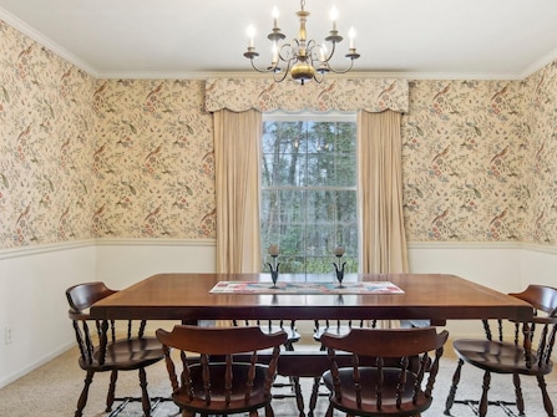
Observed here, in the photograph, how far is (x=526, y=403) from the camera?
9.55 feet

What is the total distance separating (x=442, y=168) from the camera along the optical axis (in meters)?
4.45

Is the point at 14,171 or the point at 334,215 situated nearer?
the point at 14,171

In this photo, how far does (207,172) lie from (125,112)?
1014 millimetres

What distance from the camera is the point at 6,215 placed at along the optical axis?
3397 millimetres

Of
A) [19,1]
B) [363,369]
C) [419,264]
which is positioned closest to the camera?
[363,369]

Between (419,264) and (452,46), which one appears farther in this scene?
(419,264)

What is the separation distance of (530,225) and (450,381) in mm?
1827

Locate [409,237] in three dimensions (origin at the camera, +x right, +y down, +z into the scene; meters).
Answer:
(1.27, 0.28, 4.44)

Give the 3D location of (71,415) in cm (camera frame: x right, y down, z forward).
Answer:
(-124, 124, 287)

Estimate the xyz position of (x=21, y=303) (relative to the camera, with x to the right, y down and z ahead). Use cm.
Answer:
(-189, 70, 352)

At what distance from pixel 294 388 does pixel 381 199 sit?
214cm

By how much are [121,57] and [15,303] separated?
220 cm

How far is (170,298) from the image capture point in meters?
2.38

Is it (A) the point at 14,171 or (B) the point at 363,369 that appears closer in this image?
(B) the point at 363,369

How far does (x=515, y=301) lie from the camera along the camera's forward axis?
2213mm

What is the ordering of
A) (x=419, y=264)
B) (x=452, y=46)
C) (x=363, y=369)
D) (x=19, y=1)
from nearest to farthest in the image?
(x=363, y=369)
(x=19, y=1)
(x=452, y=46)
(x=419, y=264)

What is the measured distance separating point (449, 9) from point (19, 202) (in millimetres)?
3383

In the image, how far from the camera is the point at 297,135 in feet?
15.3

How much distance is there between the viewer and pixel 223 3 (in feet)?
9.95

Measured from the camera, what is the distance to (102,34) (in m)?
3.63

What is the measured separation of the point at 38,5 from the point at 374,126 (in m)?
2.90

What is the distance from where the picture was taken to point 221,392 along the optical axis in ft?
6.82
